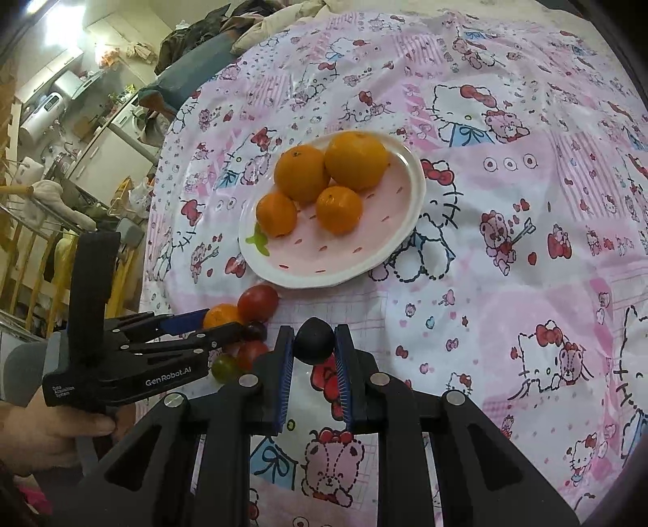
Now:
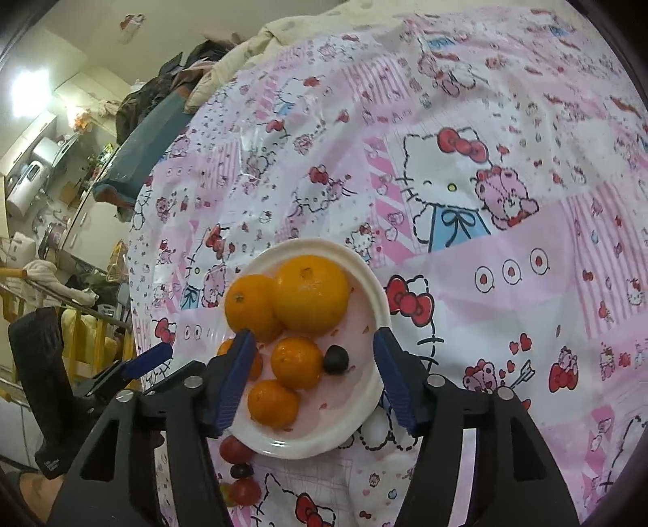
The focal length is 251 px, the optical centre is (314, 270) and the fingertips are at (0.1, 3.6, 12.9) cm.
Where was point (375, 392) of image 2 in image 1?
[410, 225]
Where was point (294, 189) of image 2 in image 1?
[345, 103]
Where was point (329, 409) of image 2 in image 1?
[365, 250]
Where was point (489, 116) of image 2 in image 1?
[501, 84]
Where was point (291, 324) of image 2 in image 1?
[338, 177]
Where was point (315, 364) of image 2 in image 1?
[357, 206]
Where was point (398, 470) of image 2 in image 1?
[433, 297]
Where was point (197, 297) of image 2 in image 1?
[235, 179]
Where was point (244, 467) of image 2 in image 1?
[259, 327]
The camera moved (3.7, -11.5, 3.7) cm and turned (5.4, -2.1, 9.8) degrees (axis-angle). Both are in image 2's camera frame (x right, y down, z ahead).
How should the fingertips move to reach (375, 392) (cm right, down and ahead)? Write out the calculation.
In image 1: (410, 225)
Lens distortion: too large to triangulate
Depth by eye ~ 14.4 cm
Right of the camera ~ 4.0 cm
Down from the camera ~ 7.9 cm
Offset = (right, down, depth) - fingertips = (4.0, 7.9, 14.4) - (0.1, 3.6, 12.9) = (3.9, 4.3, 1.5) cm
Would the fingertips close on that exact spot? no
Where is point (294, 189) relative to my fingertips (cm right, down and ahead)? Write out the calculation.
In image 1: (345, 103)
Lens distortion: too large to triangulate
Depth by eye ~ 27.0 cm
Right of the camera ~ -2.2 cm
Down from the camera ~ -9.1 cm
Offset = (right, down, depth) - fingertips = (-2.2, -9.1, 27.0) - (0.1, 3.6, 12.9) = (-2.3, -12.7, 14.1) cm
Would the fingertips close on that exact spot? no
